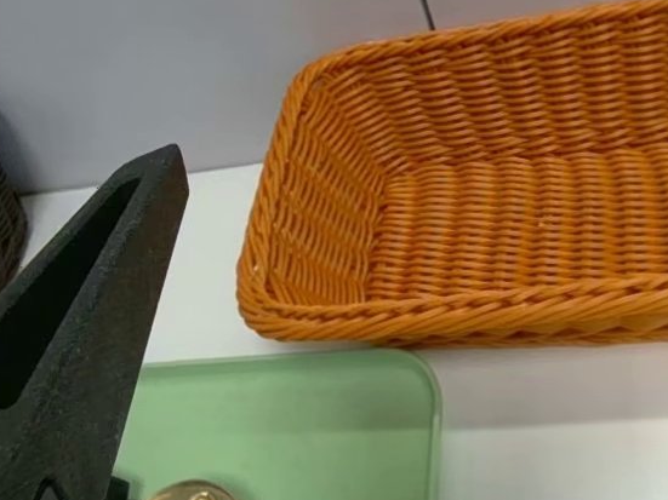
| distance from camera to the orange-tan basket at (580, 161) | 18.1 in |
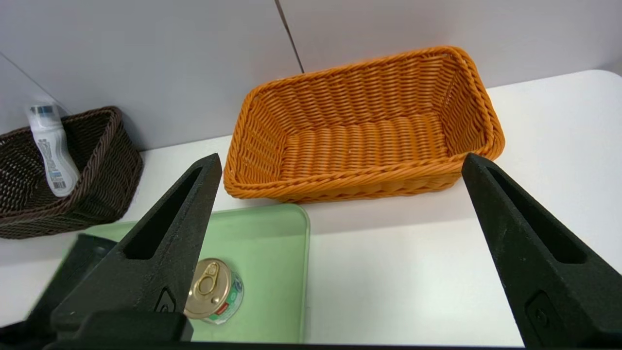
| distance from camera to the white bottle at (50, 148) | 19.7 in |
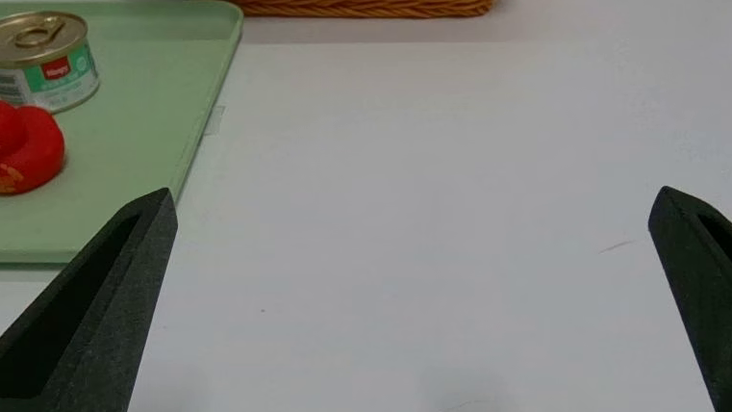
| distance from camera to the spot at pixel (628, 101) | 14.6 in |
